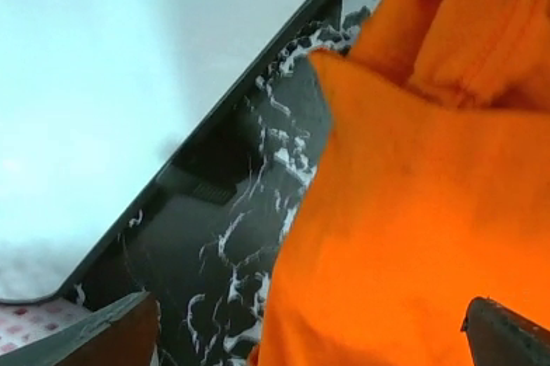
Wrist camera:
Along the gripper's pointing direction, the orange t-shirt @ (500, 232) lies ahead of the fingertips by 4 cm.
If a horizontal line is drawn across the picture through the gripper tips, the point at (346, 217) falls above it.
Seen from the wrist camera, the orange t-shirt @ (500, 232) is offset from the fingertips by 6 cm right.
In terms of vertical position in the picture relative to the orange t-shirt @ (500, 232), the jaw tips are further down.
